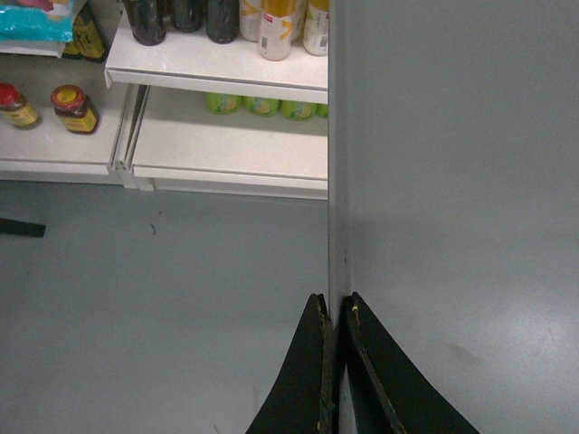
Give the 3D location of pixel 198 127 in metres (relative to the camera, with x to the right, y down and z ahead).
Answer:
(-0.260, -0.252, 0.953)

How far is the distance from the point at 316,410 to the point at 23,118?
3.462ft

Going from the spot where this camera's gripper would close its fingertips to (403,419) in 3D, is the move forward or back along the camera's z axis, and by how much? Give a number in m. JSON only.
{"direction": "back", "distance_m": 0.039}

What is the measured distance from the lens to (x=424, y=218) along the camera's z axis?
0.372 feet

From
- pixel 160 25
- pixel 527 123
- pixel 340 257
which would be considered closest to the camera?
pixel 340 257

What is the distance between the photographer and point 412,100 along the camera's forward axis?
0.127 metres

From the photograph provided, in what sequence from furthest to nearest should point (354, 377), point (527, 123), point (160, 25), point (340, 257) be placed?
1. point (160, 25)
2. point (527, 123)
3. point (340, 257)
4. point (354, 377)

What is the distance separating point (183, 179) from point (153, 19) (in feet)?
1.174

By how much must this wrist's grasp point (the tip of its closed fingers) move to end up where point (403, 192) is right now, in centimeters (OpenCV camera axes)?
(2.5, -3.3, 1.5)

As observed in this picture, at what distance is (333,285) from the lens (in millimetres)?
97

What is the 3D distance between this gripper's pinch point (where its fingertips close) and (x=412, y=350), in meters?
0.028

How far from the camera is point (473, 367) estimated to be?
0.102m

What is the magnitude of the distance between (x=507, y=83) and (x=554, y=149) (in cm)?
3.0

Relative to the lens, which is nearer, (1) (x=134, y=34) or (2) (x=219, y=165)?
(1) (x=134, y=34)

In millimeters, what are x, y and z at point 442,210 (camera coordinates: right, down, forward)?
(46, -4, 115)

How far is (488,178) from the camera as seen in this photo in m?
0.121

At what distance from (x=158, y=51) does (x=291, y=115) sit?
35.8 cm

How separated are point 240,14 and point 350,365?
75.6 cm

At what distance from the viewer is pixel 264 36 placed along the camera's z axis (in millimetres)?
696

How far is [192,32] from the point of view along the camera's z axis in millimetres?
738

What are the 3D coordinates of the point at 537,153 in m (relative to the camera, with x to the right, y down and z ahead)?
(0.087, -0.025, 0.131)

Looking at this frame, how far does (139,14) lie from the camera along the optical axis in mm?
666

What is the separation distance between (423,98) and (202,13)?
2.368ft

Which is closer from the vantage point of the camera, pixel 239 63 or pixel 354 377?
pixel 354 377

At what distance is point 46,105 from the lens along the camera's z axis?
907 mm

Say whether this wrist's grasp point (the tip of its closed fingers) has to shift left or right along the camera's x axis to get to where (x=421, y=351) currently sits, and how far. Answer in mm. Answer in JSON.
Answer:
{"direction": "right", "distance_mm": 26}

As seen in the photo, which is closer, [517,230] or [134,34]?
[517,230]
